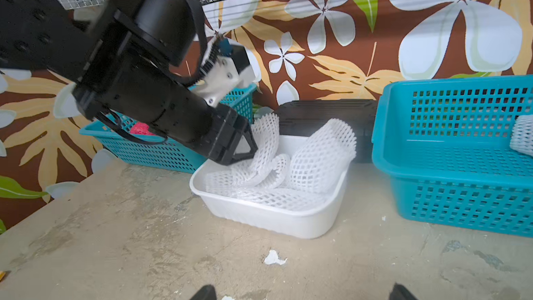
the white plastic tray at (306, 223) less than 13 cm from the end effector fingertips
No

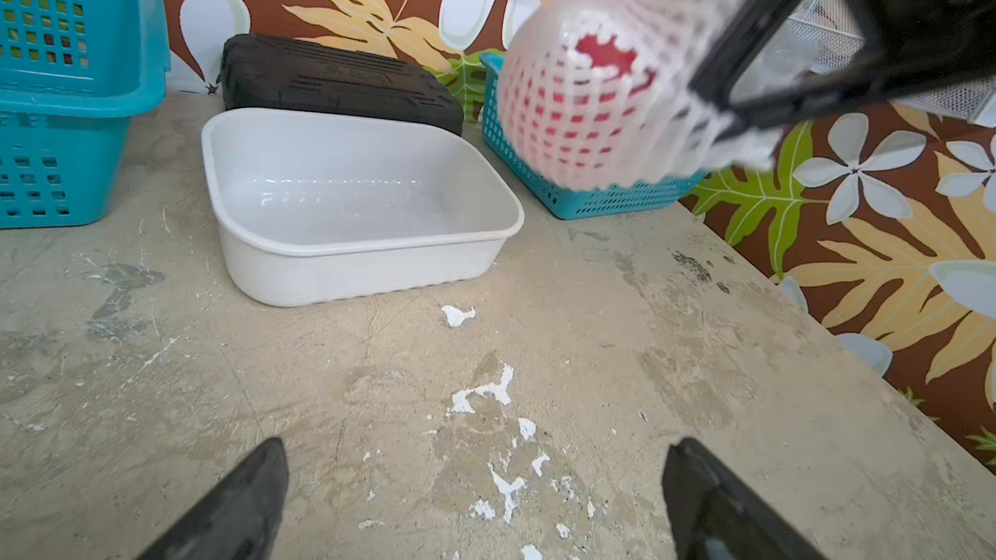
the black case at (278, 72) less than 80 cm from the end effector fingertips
Yes

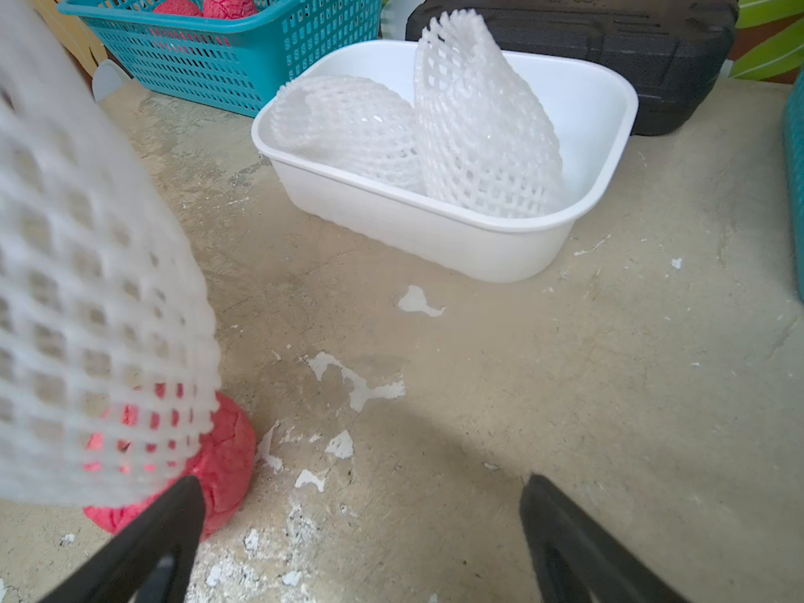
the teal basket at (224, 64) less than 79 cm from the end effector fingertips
Yes

